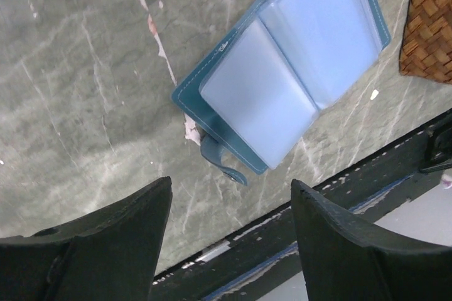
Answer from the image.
jaw tip to the card holder seen at <285, 63> distance: 0.094 m
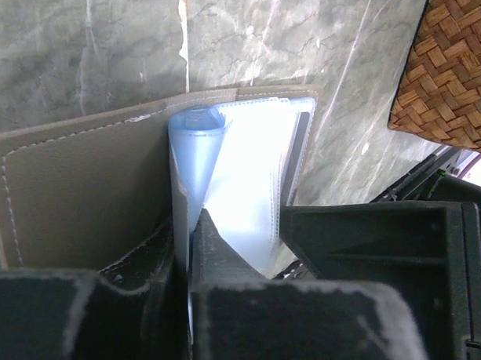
jaw tip to the brown wicker tray seen at <465, 105> distance: 0.210 m
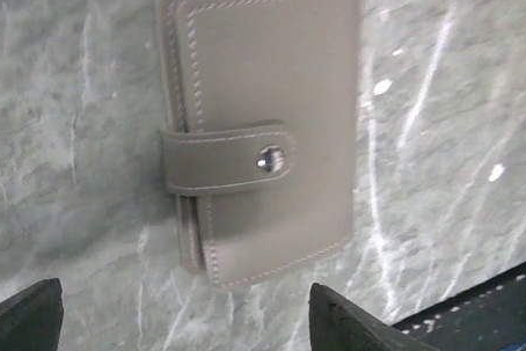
jaw tip to the card holder seen at <258, 42> distance: 0.081 m
